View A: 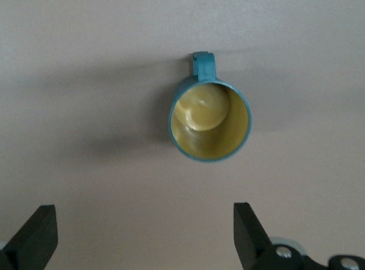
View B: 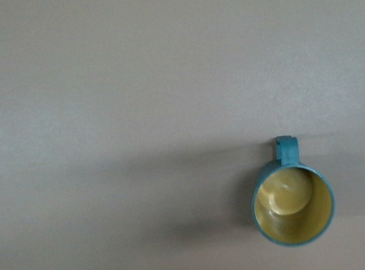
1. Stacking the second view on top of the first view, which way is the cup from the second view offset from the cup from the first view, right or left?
Right
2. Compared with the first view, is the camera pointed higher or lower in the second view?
Higher
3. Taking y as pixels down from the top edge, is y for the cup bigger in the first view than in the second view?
No
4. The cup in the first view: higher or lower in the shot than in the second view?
Higher
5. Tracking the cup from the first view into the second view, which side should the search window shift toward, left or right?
Right
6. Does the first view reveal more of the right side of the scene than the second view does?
Yes
